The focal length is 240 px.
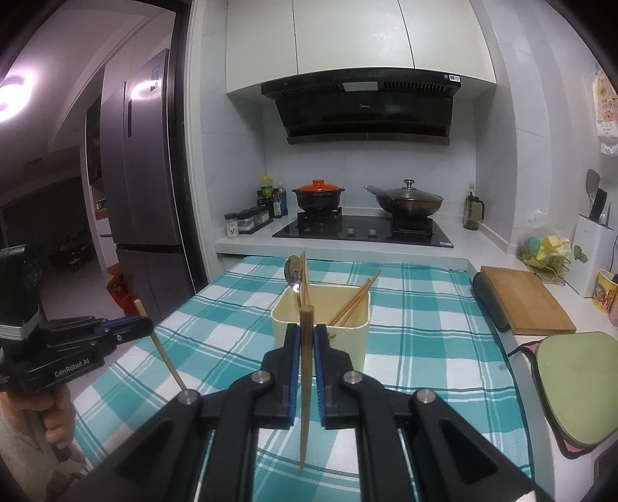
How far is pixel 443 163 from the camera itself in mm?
1046

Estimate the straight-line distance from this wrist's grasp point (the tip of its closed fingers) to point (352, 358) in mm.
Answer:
274

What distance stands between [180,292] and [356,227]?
3.192 ft

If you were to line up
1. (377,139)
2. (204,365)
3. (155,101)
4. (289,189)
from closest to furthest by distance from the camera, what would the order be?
(204,365)
(155,101)
(377,139)
(289,189)

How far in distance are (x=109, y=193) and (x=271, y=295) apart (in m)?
1.402

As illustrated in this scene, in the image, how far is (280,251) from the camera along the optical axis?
0.921m

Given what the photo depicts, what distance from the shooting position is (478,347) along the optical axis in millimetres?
397

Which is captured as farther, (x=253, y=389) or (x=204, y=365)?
(x=204, y=365)

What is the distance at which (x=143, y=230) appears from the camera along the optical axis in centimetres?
110.5

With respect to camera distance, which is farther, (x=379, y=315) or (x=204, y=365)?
(x=379, y=315)

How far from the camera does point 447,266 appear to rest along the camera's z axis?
722 millimetres

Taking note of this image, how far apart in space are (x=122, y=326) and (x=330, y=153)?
132.7 centimetres

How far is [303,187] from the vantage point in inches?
42.55

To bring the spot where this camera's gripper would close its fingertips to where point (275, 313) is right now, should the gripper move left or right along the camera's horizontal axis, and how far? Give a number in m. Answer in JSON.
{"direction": "left", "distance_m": 0.052}

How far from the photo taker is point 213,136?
895 mm

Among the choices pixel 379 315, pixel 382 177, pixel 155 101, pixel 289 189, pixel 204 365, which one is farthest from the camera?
pixel 289 189

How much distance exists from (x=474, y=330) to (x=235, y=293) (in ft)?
2.203

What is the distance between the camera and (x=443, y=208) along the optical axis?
1.149 m

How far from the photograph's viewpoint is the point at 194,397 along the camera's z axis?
6.4 centimetres

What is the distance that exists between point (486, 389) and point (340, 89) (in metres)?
1.201

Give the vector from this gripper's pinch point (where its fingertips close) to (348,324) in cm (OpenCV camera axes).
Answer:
(8.0, 6.9, 29.9)

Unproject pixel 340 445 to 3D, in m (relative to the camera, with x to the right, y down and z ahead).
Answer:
(0.052, 0.259, 0.271)

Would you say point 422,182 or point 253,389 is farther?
point 422,182

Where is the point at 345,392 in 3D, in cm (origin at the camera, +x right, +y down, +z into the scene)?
(1.4, 4.3, 7.3)

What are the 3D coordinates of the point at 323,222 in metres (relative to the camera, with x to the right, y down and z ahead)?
(0.087, -0.210, 1.095)

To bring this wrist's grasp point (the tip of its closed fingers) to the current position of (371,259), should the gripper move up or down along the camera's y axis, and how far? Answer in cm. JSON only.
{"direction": "up", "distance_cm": 6.3}

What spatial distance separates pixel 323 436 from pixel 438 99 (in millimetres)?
1275
